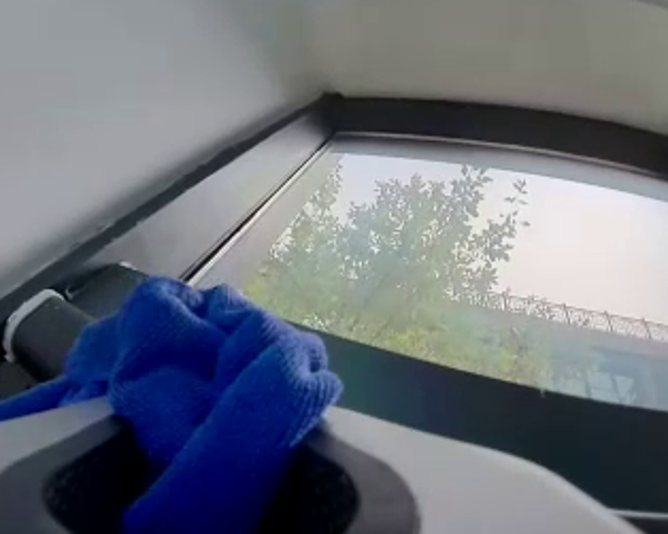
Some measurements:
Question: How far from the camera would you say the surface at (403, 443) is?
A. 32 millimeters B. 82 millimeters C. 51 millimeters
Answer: B

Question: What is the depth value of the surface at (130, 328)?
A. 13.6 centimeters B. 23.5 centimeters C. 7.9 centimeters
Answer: C

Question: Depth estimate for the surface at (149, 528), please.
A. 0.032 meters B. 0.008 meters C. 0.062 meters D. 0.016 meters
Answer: C

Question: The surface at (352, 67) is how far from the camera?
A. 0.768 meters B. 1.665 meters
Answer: A

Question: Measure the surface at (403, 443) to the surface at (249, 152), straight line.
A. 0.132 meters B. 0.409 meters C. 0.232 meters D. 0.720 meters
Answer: B

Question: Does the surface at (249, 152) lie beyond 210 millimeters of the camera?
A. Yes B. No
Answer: A

